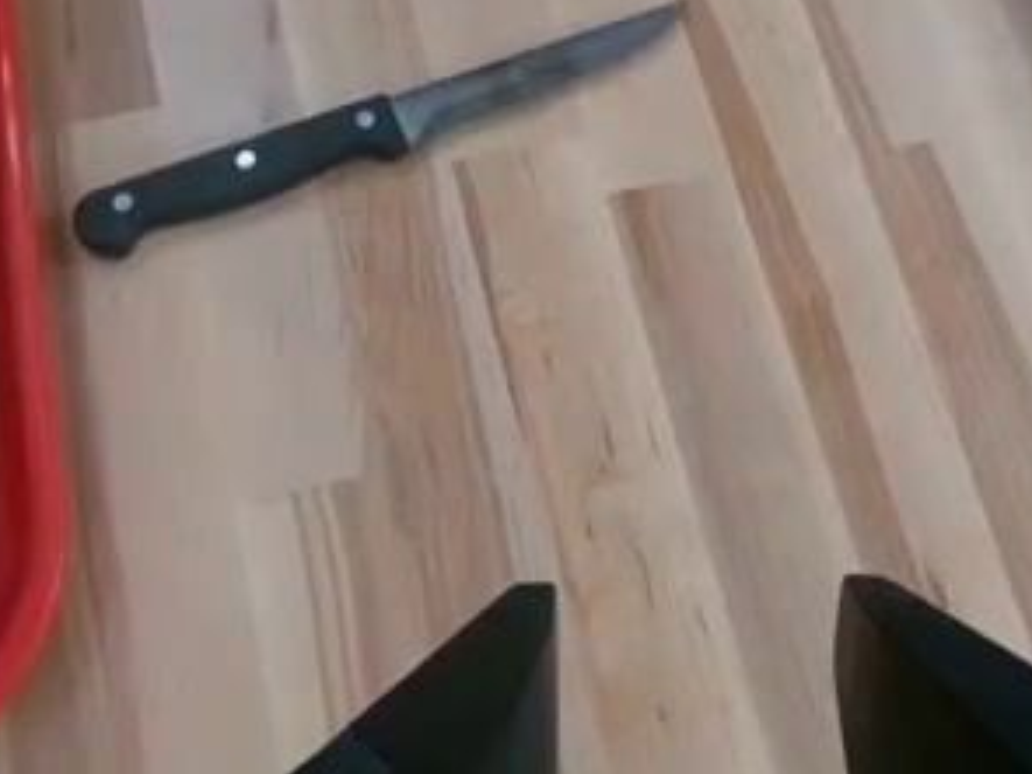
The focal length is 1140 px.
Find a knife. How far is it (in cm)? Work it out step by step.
Pixel: (362, 138)
Edges: (74, 235), (677, 20)
Size in the image = √((677 - 74)² + (235 - 20)²) = 640 px
True size ≈ 21.0 cm
Depth = focal length × true size / size in the image = 1140 × 21.0 / 640 = 37.4 cm
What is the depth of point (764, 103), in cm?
38.7
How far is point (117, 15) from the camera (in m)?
0.38
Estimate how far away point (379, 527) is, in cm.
33.7
